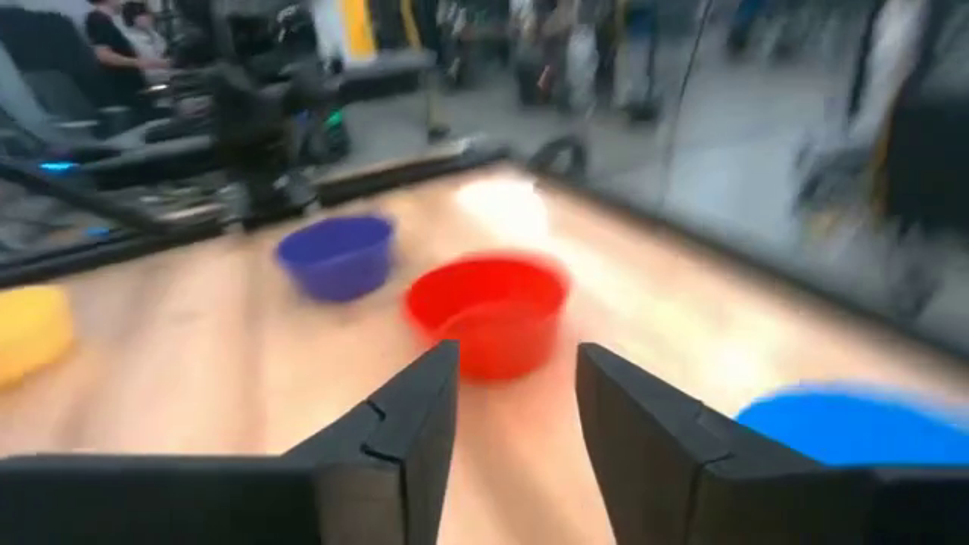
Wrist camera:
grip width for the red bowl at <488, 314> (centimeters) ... 11.3
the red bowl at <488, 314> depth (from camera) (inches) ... 15.8
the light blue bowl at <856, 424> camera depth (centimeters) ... 23.0
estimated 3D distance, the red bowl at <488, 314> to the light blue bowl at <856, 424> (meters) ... 0.246
